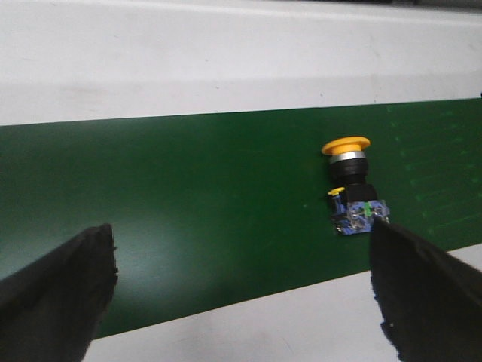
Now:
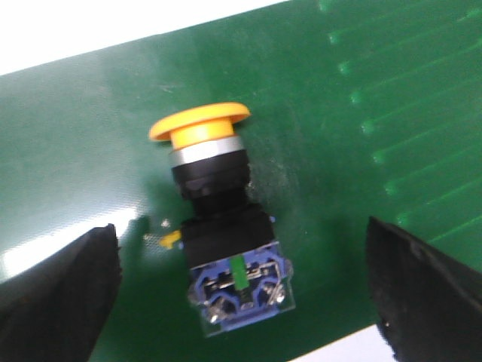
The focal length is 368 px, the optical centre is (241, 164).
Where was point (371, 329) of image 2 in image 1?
[355, 275]
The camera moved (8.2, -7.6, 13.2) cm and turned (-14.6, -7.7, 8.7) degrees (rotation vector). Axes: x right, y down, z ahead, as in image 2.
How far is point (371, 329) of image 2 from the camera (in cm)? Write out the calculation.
Same point in image 1: (355, 275)
Lens distortion: small
With the camera's turn undone = (355, 275) rotated by (14.6, 7.7, -8.7) degrees = (415, 159)
Parallax in y = 159 - 329 = -170 px
Pixels from centre = 159 - 164 = -5 px
Depth = (focal length * move down - pixels from centre * move ahead) / parallax = (368 * (-7.6) - (-5) * 13.2) / (-170) = (-2796.8 - (-66)) / (-170) = -2730.8 / (-170) = 16.1 cm
